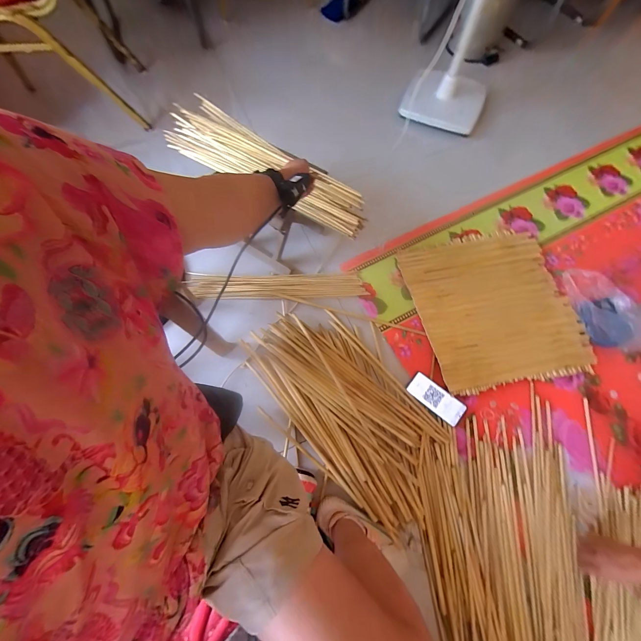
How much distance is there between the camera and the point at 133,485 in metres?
0.20

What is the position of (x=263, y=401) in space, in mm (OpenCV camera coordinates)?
(-167, 239, 818)

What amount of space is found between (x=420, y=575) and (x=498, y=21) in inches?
79.78

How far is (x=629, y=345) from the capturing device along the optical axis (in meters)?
0.85

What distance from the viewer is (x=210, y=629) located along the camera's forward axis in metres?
0.62

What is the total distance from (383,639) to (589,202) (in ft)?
4.83

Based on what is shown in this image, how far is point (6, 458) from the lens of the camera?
142 millimetres

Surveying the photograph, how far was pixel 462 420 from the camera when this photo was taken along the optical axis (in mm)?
770

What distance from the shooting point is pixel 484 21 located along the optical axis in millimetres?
1175

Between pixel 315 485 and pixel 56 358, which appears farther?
pixel 315 485

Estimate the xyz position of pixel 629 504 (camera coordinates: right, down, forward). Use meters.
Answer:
(0.785, 0.466, 0.703)

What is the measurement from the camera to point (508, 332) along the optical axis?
0.85m

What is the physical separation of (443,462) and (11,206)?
35.17 inches

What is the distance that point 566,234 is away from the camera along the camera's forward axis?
1008 millimetres

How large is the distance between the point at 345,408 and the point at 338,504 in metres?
0.23

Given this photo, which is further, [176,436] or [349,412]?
[349,412]

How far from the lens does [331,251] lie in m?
0.96

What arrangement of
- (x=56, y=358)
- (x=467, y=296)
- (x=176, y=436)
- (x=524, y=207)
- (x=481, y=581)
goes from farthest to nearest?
(x=524, y=207)
(x=467, y=296)
(x=481, y=581)
(x=176, y=436)
(x=56, y=358)

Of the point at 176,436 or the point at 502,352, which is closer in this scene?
the point at 176,436

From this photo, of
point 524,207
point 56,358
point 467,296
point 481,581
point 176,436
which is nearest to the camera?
point 56,358

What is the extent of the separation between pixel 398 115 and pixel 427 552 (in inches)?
60.17

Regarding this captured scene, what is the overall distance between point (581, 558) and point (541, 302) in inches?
26.16

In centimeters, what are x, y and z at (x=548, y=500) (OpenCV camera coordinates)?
(58.1, 46.0, 70.8)
